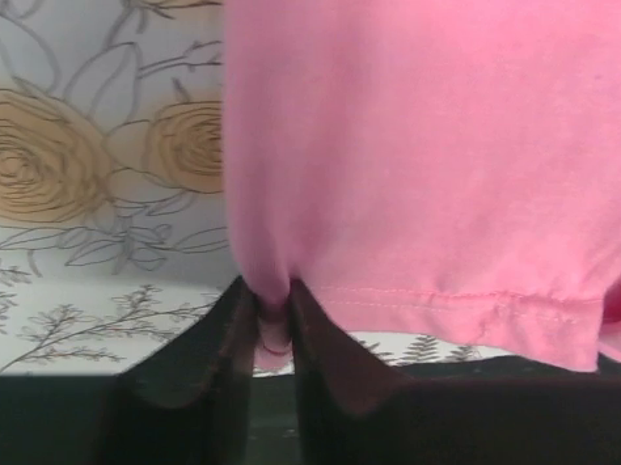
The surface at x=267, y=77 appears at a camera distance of 10 centimetres.
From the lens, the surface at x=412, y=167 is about 12 centimetres away.
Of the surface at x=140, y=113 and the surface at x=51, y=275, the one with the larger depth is the surface at x=51, y=275.
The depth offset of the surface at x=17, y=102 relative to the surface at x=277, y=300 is -4 centimetres.
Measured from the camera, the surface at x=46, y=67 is 9 centimetres away.
